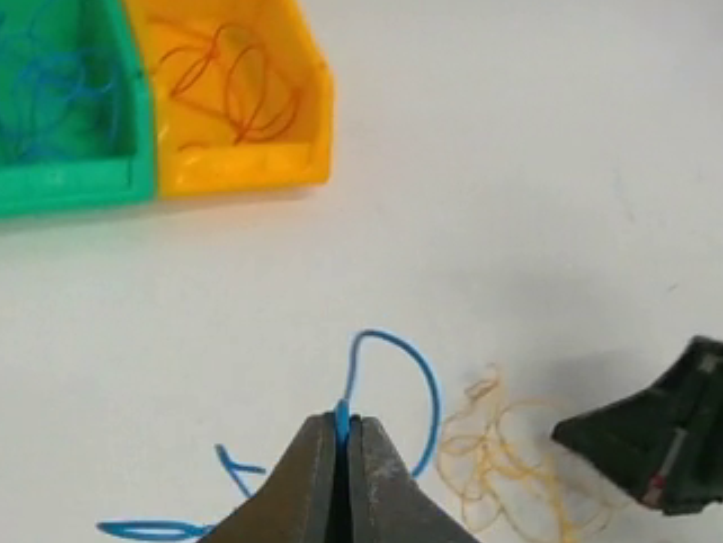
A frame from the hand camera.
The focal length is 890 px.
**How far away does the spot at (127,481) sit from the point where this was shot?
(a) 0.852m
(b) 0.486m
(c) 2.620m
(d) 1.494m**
(b)

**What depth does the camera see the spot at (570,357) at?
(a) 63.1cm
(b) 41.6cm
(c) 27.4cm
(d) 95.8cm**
(a)

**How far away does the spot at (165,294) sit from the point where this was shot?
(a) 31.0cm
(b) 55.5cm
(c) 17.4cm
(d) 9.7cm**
(b)

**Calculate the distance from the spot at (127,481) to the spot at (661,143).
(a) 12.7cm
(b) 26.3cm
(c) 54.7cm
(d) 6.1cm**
(c)

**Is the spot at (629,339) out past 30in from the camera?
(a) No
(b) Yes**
(a)

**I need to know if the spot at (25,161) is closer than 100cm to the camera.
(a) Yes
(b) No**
(a)

